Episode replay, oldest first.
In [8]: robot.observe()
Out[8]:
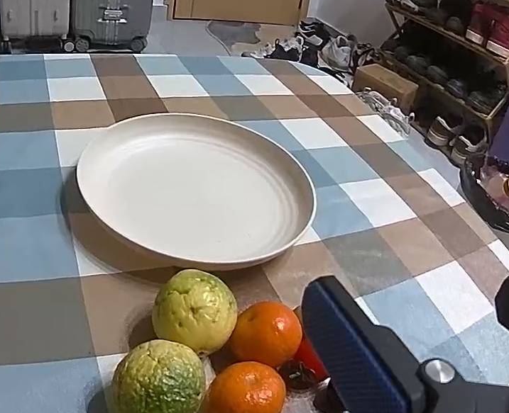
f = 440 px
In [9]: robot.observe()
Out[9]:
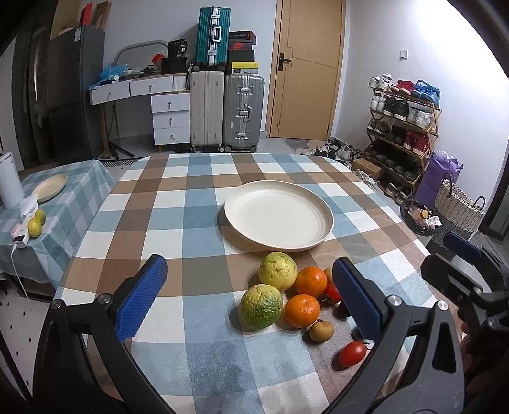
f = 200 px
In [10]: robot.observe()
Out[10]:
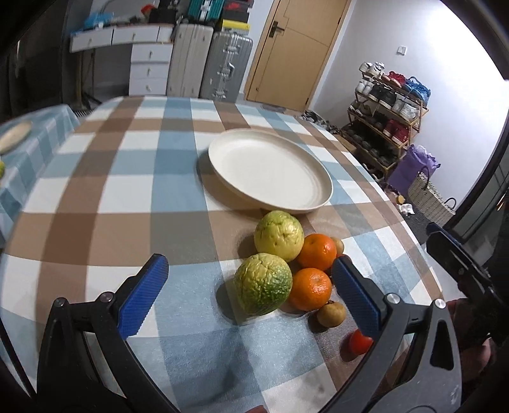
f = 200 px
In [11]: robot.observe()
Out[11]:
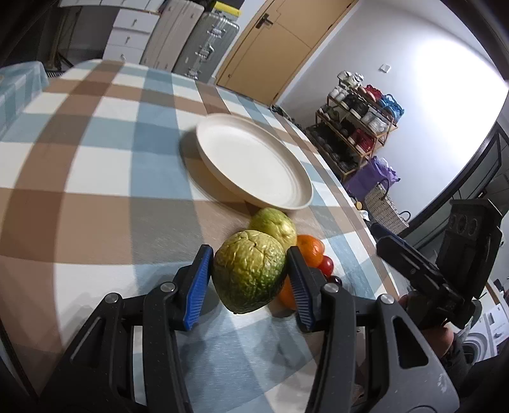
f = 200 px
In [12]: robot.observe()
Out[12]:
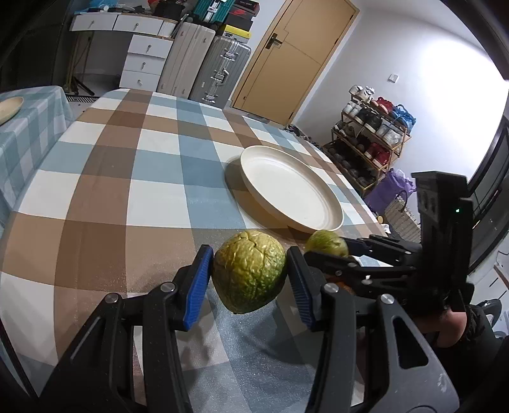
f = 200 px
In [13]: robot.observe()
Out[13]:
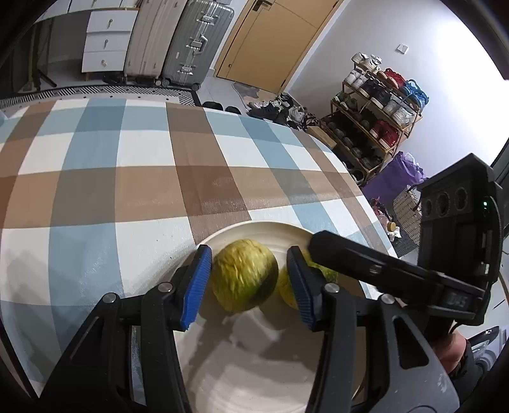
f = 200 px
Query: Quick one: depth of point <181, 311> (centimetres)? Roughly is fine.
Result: roughly 7 centimetres
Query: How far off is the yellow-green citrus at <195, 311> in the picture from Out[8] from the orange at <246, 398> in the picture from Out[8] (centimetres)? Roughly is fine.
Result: roughly 6 centimetres
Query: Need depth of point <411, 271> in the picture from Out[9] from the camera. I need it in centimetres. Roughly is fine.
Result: roughly 27 centimetres
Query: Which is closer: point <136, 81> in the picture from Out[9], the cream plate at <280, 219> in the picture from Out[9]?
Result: the cream plate at <280, 219> in the picture from Out[9]
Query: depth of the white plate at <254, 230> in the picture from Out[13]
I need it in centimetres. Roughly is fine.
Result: roughly 16 centimetres
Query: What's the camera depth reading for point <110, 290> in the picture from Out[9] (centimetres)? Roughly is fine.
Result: roughly 20 centimetres
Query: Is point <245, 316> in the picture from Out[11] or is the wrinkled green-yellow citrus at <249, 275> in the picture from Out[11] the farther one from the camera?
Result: point <245, 316> in the picture from Out[11]
